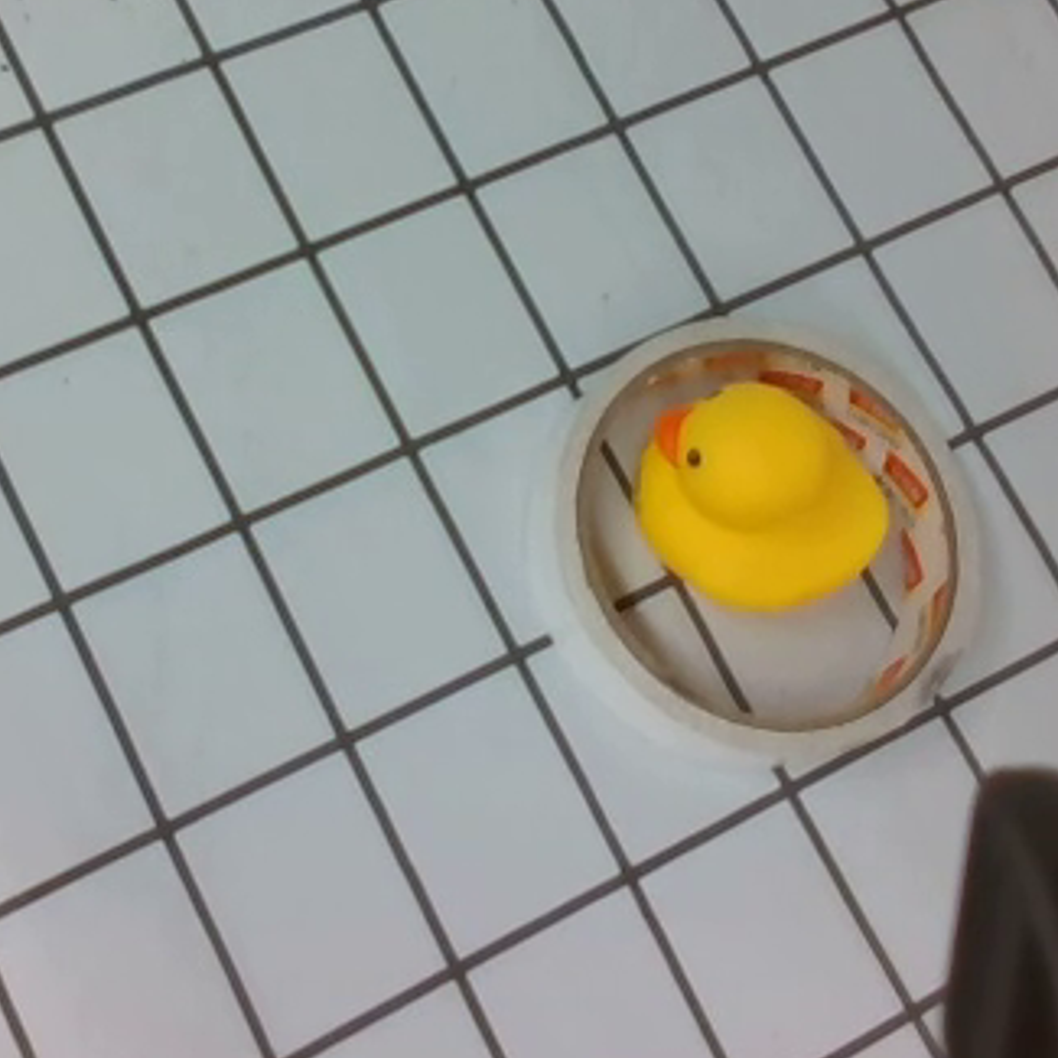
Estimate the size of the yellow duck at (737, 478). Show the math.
Actual span ≈ 4.9 cm
Edge pixels: (686, 408), (822, 594)
Span in the image = √((822 - 686)² + (594 - 408)²) = 230 px
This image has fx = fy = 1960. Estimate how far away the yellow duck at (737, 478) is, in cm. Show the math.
Distance from the camera = focal length · actual span / span in the image = 1960 · 4.9 / 230 = 41.8 cm
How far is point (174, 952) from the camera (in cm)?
37.5
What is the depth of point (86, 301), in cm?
41.0
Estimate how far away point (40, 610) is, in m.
0.389
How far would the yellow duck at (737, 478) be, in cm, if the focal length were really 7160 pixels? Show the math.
Distance from the camera = focal length · actual span / span in the image = 7160 · 4.9 / 230 = 152.5 cm
